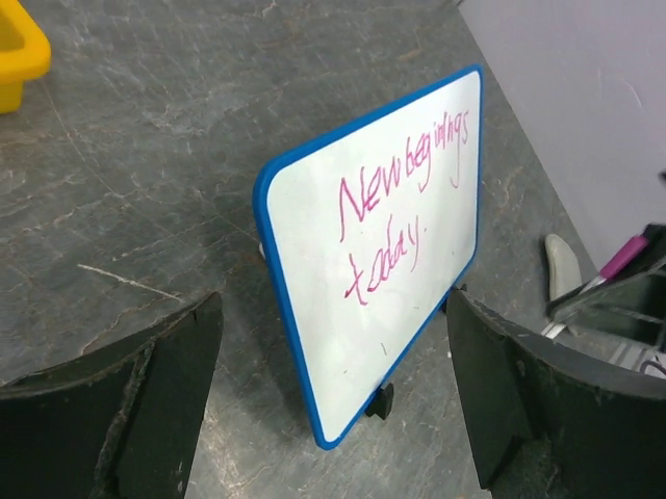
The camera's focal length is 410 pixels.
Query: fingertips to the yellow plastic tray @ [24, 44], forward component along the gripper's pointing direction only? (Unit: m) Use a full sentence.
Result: Projected onto the approach axis, the distance from the fingertips to the yellow plastic tray @ [24, 44] comes to 0.158 metres.
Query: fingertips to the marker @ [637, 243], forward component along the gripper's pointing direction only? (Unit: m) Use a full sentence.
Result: Projected onto the approach axis, the distance from the fingertips to the marker @ [637, 243] comes to 0.147 metres.
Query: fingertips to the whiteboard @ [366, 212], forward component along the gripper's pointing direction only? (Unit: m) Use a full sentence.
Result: Projected onto the approach axis, the distance from the fingertips to the whiteboard @ [366, 212] comes to 0.108 metres.
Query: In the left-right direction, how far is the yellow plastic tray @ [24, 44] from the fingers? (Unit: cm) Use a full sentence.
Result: Relative to the jaws, the side-to-side position of the yellow plastic tray @ [24, 44] is 17.6 centimetres to the left.
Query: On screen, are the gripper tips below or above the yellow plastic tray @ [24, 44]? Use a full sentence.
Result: In the picture, the gripper tips are below the yellow plastic tray @ [24, 44].
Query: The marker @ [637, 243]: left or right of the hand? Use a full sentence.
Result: Relative to the gripper, the marker @ [637, 243] is on the right.
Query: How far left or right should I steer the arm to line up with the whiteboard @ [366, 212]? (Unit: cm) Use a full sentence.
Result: The lateral offset of the whiteboard @ [366, 212] from the gripper fingertips is 2.1 centimetres to the right.
